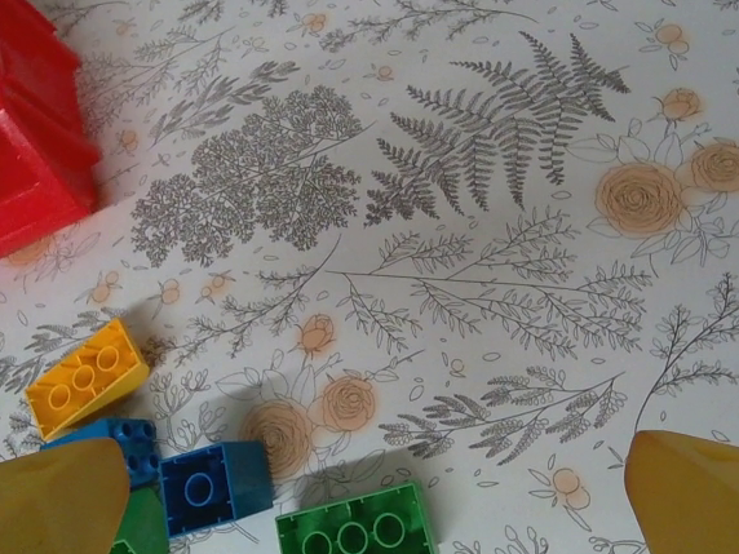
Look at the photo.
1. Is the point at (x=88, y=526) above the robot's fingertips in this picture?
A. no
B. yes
A
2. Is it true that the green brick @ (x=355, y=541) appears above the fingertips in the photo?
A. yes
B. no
B
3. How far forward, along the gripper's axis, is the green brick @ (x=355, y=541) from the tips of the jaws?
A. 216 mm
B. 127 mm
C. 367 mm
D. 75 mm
D
